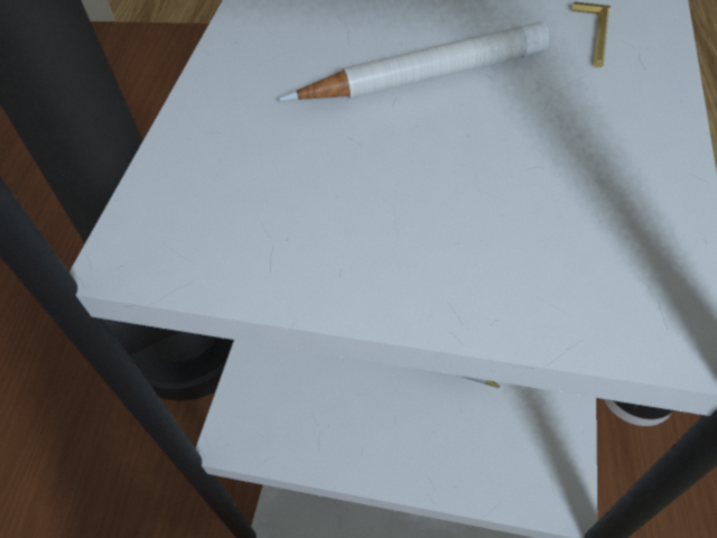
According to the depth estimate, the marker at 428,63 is 28.3 centimeters from the camera.
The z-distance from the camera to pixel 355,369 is 41.6 centimeters.
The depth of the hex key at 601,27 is 30.4 centimeters.
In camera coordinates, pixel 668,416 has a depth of 58.5 centimeters.
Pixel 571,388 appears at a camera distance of 21.4 centimeters.
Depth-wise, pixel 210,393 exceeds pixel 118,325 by 10.8 centimeters.
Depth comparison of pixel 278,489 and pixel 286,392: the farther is pixel 278,489.
